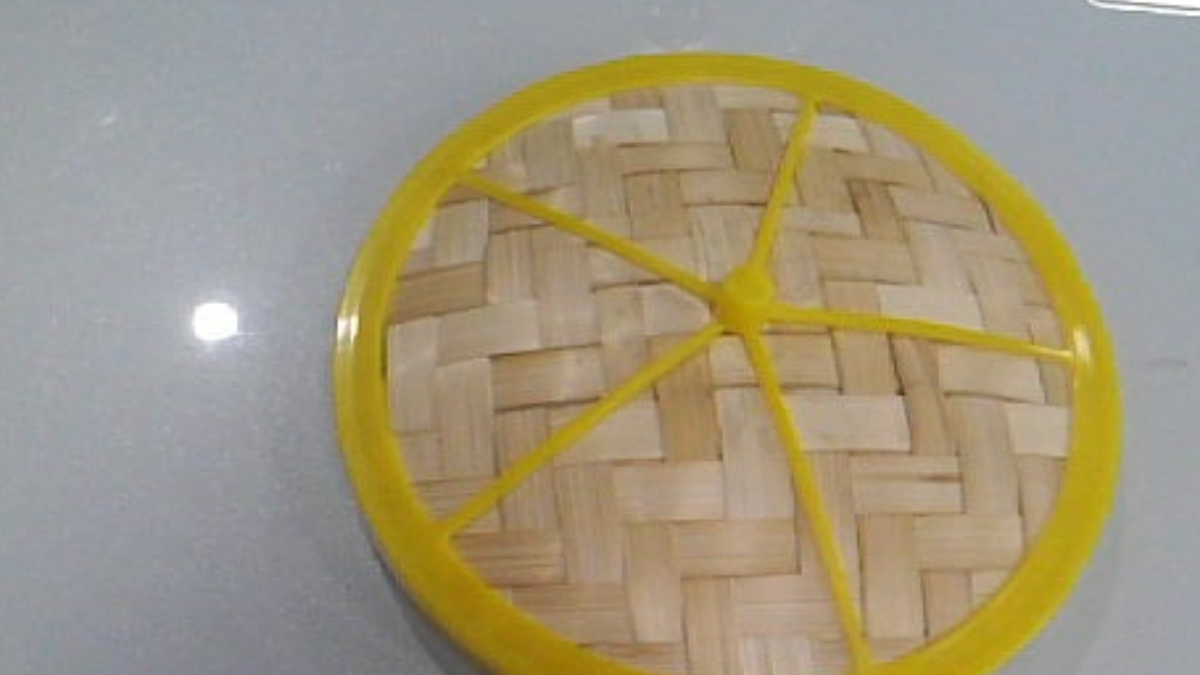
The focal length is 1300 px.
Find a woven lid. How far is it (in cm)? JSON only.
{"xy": [726, 381], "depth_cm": 34.4}
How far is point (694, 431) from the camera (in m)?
0.340
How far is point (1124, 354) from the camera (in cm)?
40.2
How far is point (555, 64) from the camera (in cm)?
43.6
